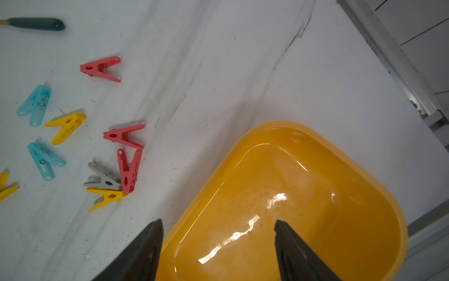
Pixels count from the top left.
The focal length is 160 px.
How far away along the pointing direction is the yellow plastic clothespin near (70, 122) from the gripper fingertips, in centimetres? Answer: 14.0 centimetres
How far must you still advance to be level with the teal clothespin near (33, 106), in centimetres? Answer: 15.5 centimetres
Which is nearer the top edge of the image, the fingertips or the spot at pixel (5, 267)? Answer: The fingertips
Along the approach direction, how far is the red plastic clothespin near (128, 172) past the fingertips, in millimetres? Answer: 106 millimetres
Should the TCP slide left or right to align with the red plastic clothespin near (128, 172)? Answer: Left
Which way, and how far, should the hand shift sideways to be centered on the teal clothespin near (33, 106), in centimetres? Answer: Left 26.8 centimetres
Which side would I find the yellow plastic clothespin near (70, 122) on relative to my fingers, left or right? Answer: Left
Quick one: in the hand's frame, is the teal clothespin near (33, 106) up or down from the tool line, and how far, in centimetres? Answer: Up 2.8 centimetres
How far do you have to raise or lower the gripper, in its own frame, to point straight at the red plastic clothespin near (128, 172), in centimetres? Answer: Down 4.0 centimetres
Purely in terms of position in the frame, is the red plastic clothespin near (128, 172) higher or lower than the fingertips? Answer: Higher
